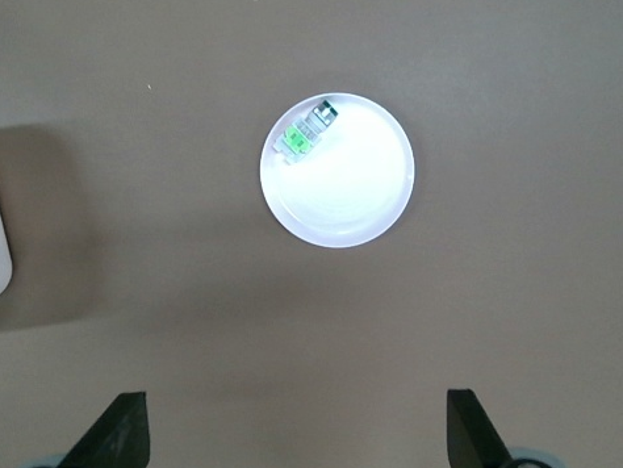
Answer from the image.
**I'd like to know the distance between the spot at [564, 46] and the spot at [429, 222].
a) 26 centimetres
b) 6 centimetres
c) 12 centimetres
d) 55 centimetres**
a)

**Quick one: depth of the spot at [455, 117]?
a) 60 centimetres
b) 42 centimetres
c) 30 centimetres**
a)

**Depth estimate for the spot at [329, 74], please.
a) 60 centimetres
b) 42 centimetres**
a)

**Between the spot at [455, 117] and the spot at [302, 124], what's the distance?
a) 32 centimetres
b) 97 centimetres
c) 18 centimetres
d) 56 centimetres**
c)

